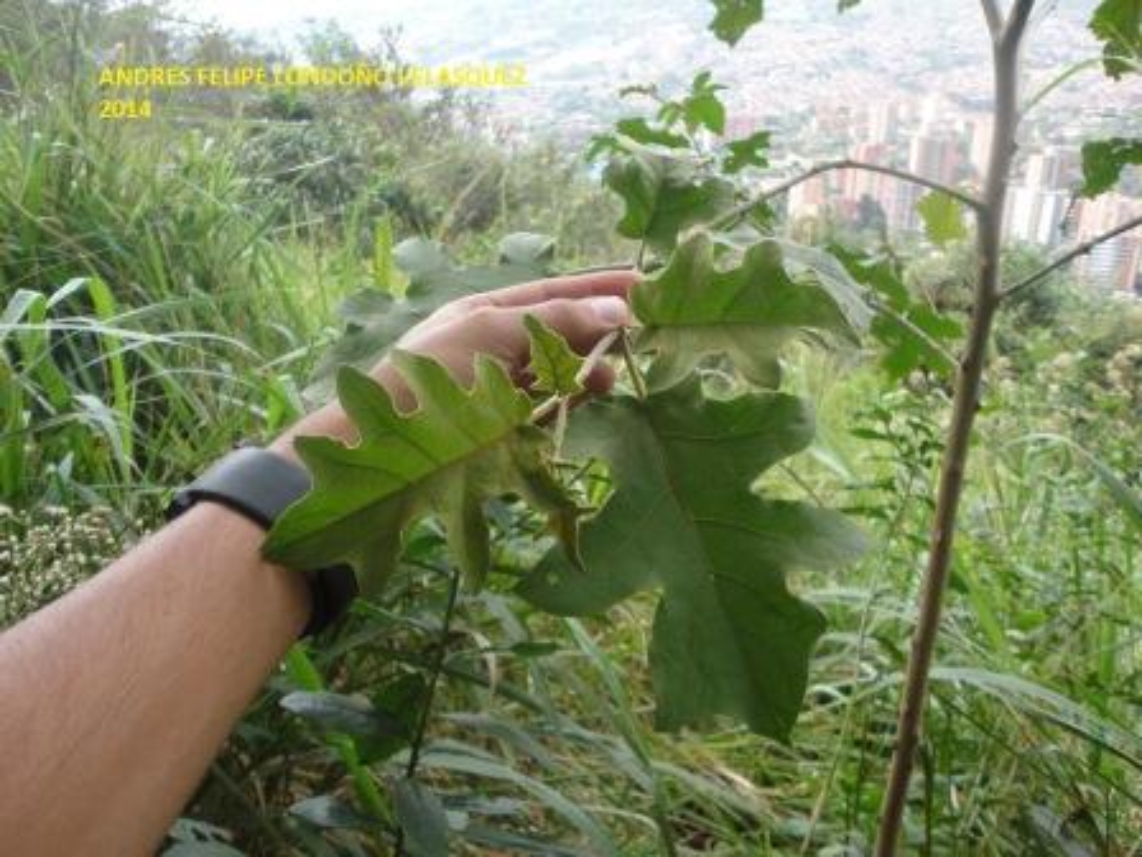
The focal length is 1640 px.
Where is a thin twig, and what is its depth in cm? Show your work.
Location: (842, 167)
Edges: (712, 223), (975, 197)
Size in pixels = sqrt((975 - 712)^2 + (223 - 197)^2) = 264 px
Physical size ≈ 13.4 cm
Distance = focal length * physical size / size in pixels = 1640 * 13.4 / 264 = 83.2 cm
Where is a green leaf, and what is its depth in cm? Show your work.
Location: (702, 549)
Edges: (661, 394), (750, 728)
Size in pixels = sqrt((750 - 661)^2 + (728 - 394)^2) = 346 px
Physical size ≈ 15.2 cm
Distance = focal length * physical size / size in pixels = 1640 * 15.2 / 346 = 72.0 cm
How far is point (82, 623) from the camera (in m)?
0.79
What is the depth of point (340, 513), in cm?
67.7
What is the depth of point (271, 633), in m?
0.80
